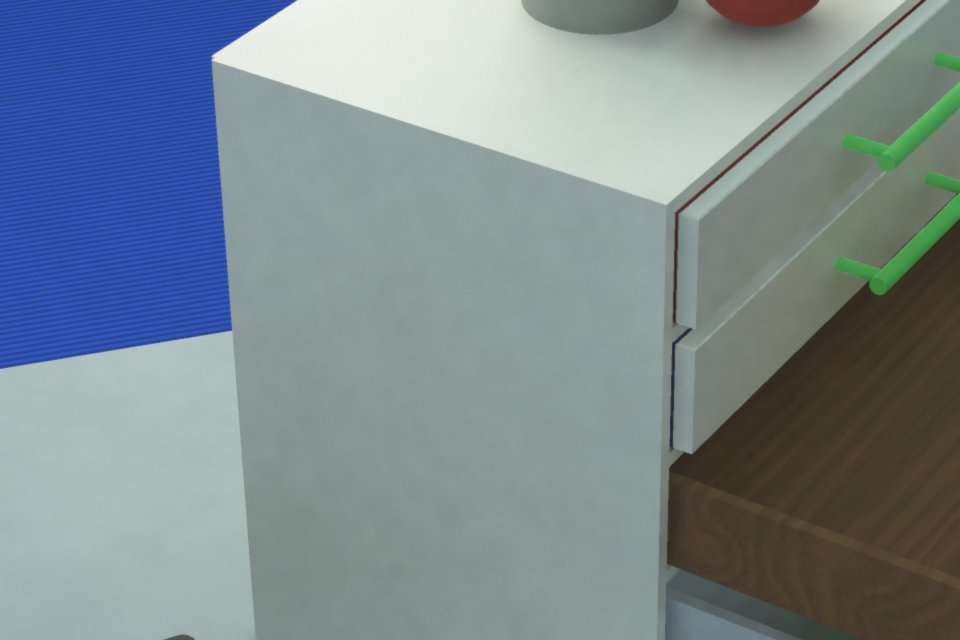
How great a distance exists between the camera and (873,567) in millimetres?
1520

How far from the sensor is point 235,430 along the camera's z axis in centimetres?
201.4

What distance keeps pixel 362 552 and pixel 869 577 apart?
342mm

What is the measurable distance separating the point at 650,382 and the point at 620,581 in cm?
14.2

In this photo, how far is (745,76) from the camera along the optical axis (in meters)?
1.575

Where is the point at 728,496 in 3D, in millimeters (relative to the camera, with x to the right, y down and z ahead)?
(135, 96, 1563)

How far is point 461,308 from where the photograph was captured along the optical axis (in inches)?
62.23

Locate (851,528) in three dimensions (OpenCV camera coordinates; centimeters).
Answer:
(20.9, 11.7, 162.6)

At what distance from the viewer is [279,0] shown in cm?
416.9

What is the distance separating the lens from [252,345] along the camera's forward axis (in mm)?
1694

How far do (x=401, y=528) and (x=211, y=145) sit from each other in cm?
217.5

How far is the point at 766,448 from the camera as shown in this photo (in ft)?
5.550

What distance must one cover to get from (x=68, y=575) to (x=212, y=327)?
1581 millimetres

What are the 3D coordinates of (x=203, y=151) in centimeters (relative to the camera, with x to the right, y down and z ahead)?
(-36.5, -22.2, 380.7)

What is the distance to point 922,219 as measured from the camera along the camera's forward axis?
1.739 m

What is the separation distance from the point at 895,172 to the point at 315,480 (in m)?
0.387

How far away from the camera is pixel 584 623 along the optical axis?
164.5cm
